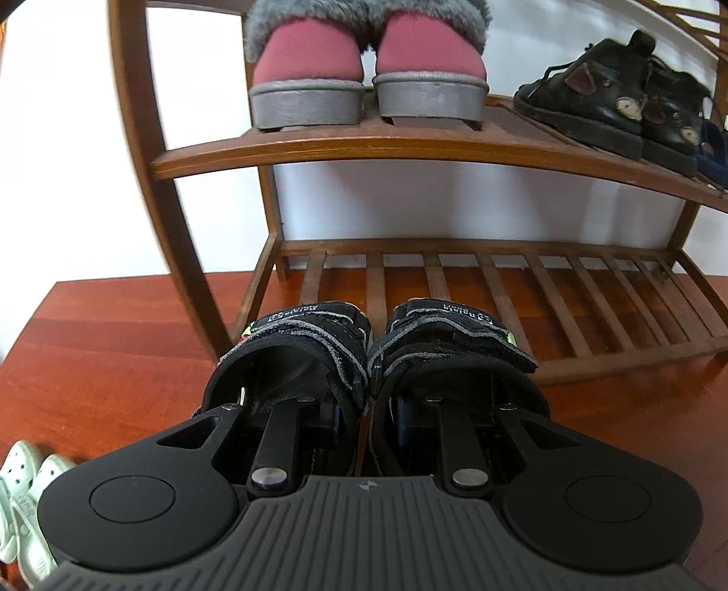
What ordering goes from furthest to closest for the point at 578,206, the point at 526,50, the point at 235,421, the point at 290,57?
the point at 578,206 > the point at 526,50 > the point at 290,57 > the point at 235,421

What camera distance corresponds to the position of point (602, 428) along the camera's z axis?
10.98 inches

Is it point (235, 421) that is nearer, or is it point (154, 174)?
point (235, 421)

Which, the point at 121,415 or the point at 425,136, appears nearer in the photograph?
the point at 425,136

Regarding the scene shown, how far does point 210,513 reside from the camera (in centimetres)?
4.7

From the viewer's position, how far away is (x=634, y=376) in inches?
12.63

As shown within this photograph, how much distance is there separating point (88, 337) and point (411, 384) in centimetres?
50.7

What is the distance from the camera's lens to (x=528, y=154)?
14.5 centimetres

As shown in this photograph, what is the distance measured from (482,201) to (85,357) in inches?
22.81

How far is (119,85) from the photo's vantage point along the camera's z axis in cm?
10.5

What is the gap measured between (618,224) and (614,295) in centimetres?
11.2

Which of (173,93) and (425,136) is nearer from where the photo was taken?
(425,136)

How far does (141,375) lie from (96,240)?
0.279 meters

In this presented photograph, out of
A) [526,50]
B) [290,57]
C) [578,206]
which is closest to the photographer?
[290,57]

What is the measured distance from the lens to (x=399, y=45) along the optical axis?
0.144 meters

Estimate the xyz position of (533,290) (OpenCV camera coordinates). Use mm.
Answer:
(229, -12, 442)

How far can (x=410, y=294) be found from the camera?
1.424 feet

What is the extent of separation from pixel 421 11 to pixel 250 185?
0.316 meters

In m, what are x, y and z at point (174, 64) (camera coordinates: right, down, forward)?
(-0.228, -0.271, 0.274)

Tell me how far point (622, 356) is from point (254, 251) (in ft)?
1.564

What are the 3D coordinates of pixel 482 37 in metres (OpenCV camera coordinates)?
(0.070, -0.163, 0.158)

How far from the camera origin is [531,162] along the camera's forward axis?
0.484ft

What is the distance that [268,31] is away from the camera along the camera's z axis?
13.7cm
